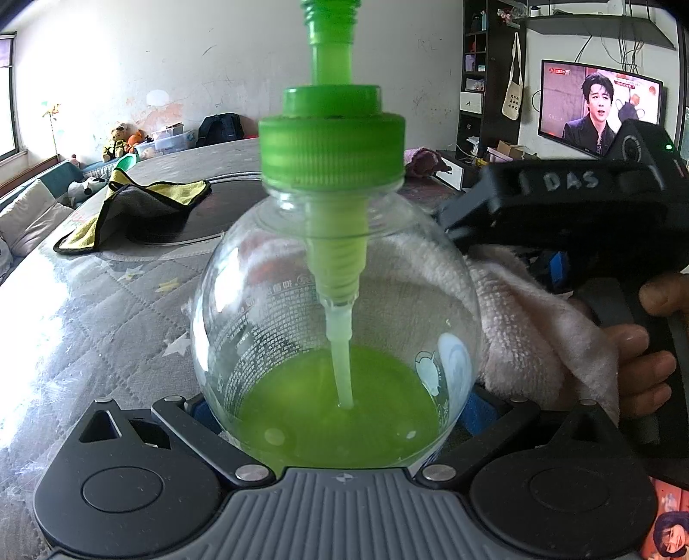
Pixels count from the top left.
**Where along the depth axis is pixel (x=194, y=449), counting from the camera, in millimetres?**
Around 66 mm

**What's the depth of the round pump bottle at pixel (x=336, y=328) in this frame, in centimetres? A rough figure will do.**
Around 7 cm

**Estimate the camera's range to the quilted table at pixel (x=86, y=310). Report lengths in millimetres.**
Around 210 mm

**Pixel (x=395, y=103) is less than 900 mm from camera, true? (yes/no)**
No

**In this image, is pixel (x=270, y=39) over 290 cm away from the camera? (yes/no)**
No

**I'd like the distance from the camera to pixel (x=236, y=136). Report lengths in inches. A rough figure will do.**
Around 80 in

